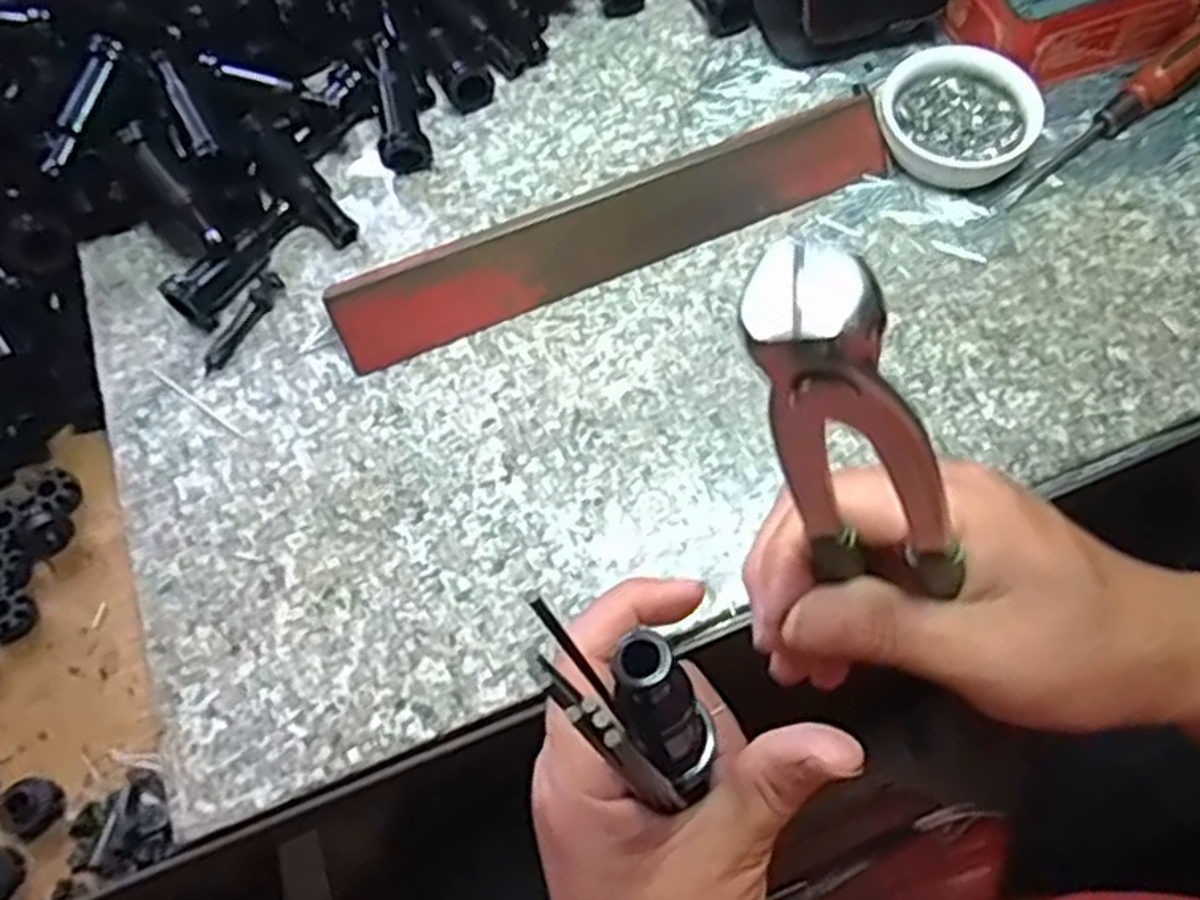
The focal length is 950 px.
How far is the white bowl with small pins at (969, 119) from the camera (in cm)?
44.9
